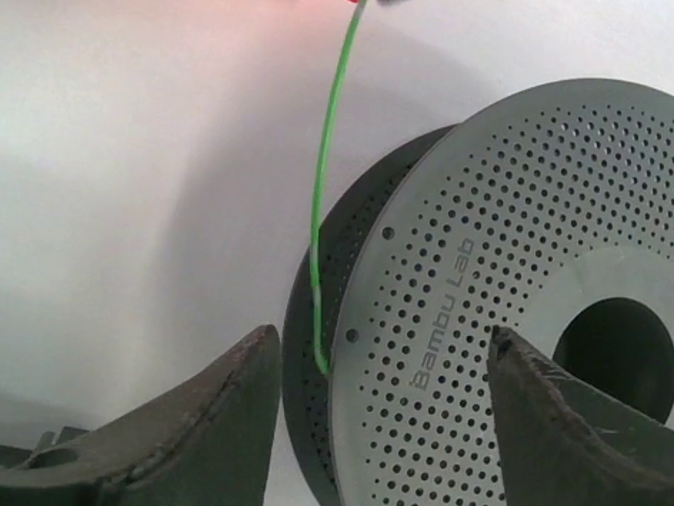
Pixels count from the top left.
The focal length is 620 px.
fingertips to the grey spool at pixel (586, 219), forward component along the approach axis only? I need it in metres. 0.054 metres
Looking at the image, how far left or right of the fingertips is the grey spool at pixel (586, 219)? I need it in metres. Right: 0.064 metres
